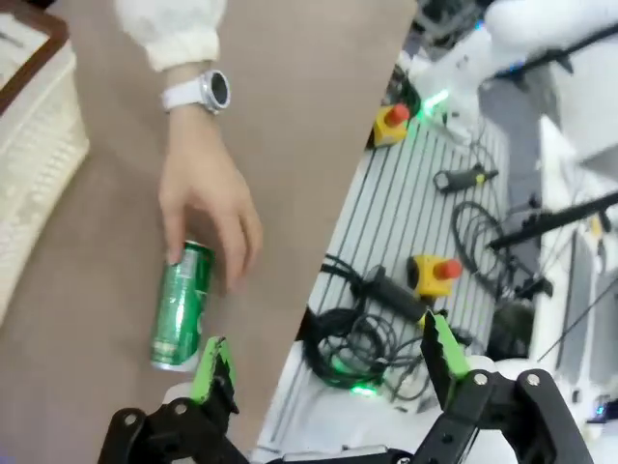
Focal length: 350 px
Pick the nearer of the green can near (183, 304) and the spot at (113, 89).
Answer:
The closer one is the green can near (183, 304).
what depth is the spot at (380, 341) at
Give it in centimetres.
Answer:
Estimated at 56.9cm.
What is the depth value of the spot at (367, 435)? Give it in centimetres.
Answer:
Roughly 39.2cm from the viewpoint.
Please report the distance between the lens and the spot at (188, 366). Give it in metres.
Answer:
0.330m, roughly.
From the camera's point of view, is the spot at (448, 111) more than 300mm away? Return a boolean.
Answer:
True
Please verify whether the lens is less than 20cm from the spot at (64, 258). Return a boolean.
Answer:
False
